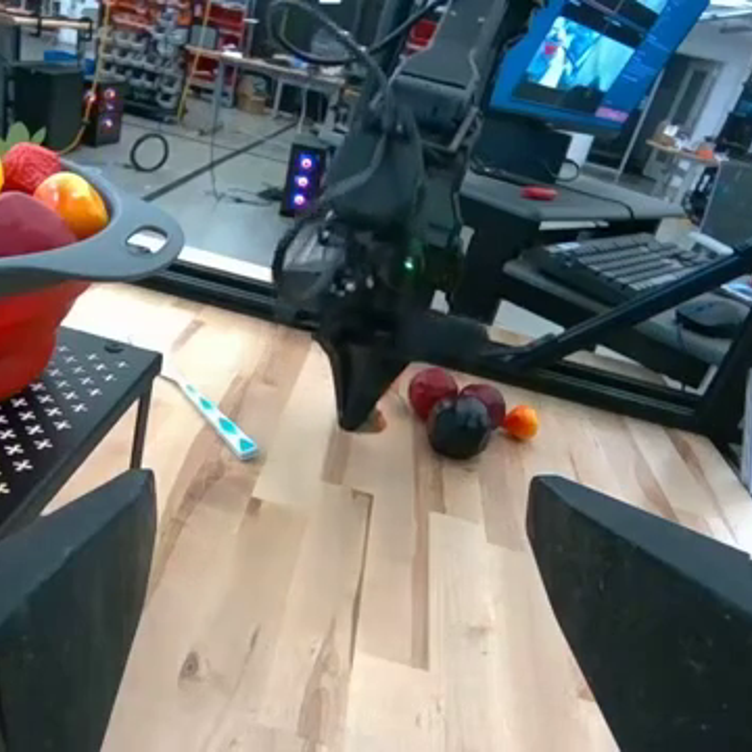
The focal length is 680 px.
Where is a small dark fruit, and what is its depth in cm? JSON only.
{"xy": [460, 416], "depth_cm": 47.4}
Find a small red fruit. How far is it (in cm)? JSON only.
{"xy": [433, 385], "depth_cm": 51.4}
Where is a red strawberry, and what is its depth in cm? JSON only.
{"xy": [30, 159], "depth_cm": 29.1}
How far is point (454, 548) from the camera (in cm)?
39.5
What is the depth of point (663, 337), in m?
0.730
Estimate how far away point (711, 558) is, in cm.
7.4
